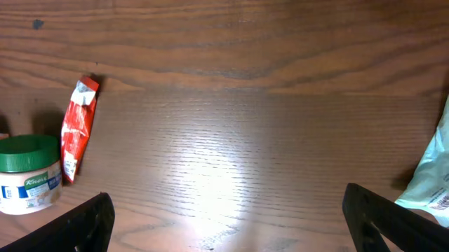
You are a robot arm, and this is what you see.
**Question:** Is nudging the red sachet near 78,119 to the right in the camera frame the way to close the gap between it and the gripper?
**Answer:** yes

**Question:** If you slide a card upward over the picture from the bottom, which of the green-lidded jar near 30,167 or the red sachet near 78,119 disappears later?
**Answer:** the red sachet

